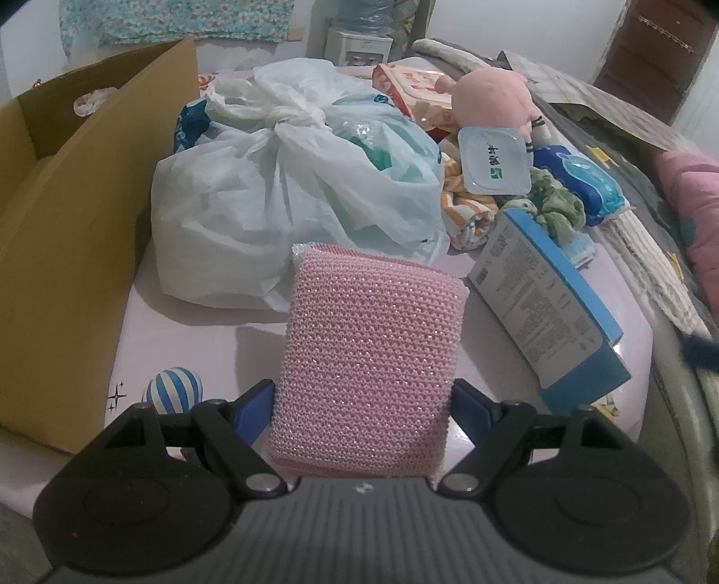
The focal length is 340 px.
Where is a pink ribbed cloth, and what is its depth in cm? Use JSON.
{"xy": [375, 327], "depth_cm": 12.1}
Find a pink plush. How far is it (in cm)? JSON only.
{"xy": [490, 96], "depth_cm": 27.1}
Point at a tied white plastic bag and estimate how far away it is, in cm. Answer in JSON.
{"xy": [300, 152], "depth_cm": 16.6}
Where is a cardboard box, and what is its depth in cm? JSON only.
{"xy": [560, 325], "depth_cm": 17.7}
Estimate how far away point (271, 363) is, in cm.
19.4
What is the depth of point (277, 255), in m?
0.18
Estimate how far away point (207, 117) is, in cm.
18.2
